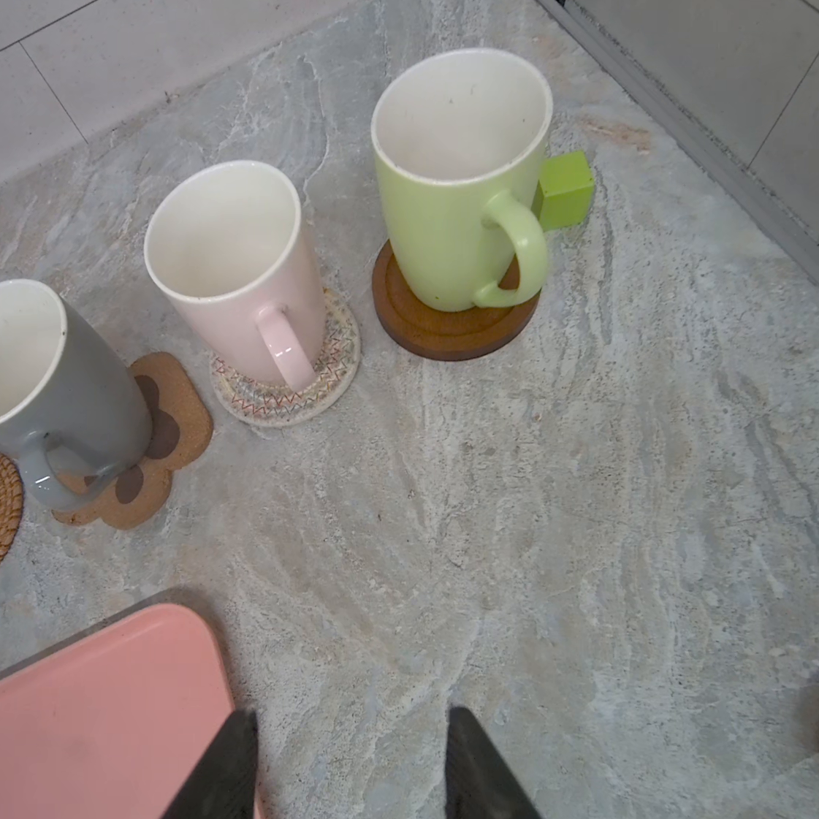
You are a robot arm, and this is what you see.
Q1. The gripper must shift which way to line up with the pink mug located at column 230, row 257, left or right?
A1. left

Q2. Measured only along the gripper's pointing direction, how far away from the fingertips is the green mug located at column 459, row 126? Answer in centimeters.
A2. 25.1 cm

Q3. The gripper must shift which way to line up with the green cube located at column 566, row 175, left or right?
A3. right

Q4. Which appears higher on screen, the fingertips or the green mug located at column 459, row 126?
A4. the green mug located at column 459, row 126

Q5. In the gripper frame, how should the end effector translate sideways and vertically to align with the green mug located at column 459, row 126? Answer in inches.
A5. right by 2.4 in, then up by 4.6 in

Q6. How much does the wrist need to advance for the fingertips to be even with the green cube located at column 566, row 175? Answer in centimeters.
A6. 28.5 cm

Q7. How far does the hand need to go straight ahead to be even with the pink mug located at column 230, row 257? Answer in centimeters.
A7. 23.9 cm

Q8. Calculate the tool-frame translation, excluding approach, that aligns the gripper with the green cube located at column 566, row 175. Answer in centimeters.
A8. right by 13.7 cm, then up by 9.4 cm

